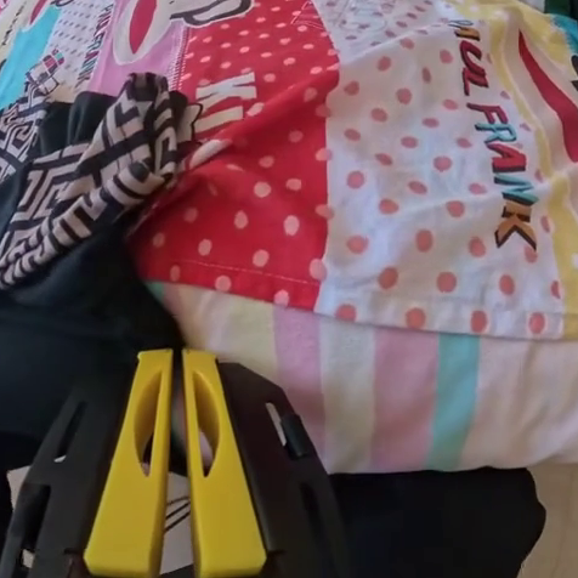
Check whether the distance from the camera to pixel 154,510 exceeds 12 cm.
No.
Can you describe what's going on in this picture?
A gripper with yellow fingers is pointed toward a bed covered in colorful printed bedding with polka dots, stripes and lettering. Dark fabric with a black-and-cream geometric pattern lies crumpled on the left. More dark fabric is visible below the edge of the bed.
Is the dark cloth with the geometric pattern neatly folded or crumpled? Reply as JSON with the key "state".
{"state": "crumpled"}
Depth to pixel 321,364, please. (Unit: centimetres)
14.8 cm.
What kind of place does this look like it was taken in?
Beside a bed, probably a bedroom
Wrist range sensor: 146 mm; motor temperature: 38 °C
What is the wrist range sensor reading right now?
The wrist range sensor reads 146 mm.
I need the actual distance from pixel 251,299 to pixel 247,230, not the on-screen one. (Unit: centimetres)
3.2 cm.
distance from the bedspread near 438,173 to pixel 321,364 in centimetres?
10.4 cm.
